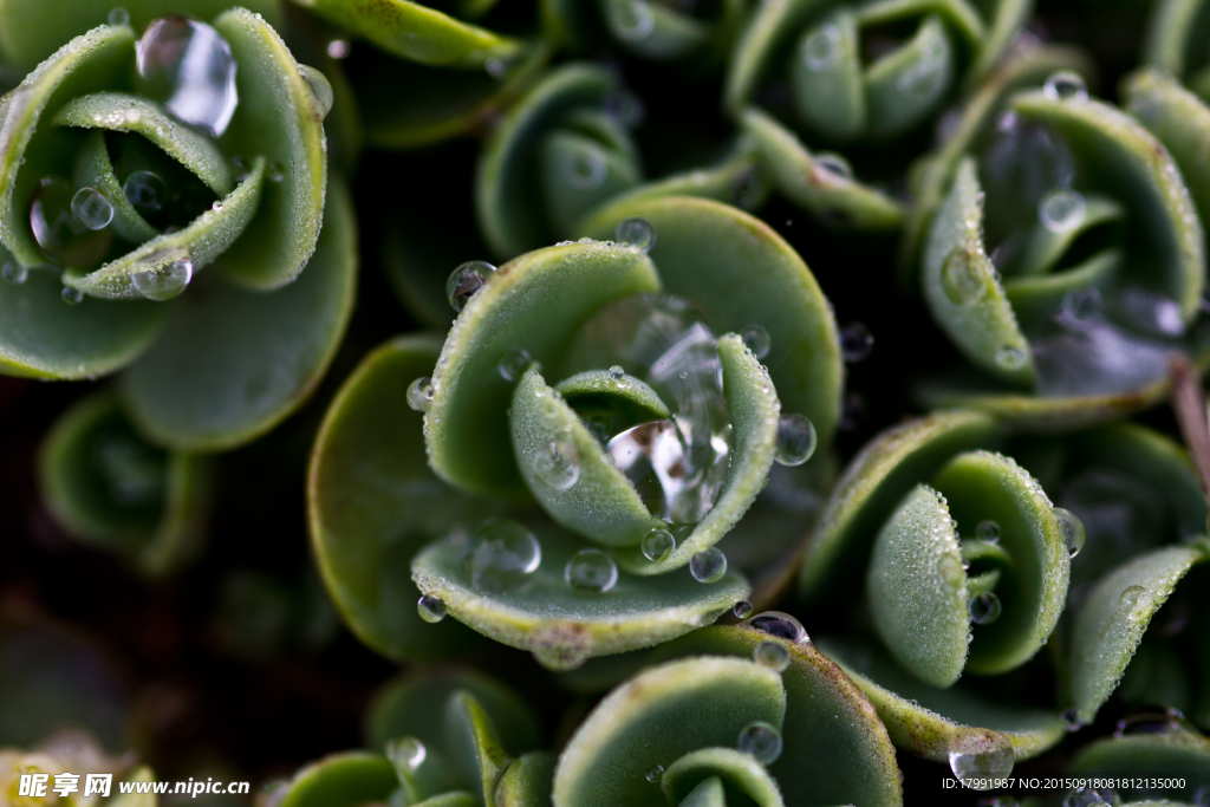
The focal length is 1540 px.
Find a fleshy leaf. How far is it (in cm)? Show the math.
Pixel: (571, 610)
Endpoints: (421, 591), (746, 596)
Size in pixels = √((746 − 421)² + (596 − 591)²) = 325 px
True size ≈ 1.3 cm
Distance = focal length × true size / size in pixels = 1540 × 1.3 / 325 = 6.2 cm
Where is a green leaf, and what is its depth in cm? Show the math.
Pixel: (384, 502)
Endpoints: (376, 350), (395, 658)
Size in pixels = √((395 − 376)² + (658 − 350)²) = 309 px
True size ≈ 1.4 cm
Distance = focal length × true size / size in pixels = 1540 × 1.4 / 309 = 7.0 cm
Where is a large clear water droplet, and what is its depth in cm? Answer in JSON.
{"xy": [189, 71], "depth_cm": 6.6}
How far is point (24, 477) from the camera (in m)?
0.086
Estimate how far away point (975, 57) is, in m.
0.074
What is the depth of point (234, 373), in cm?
7.3
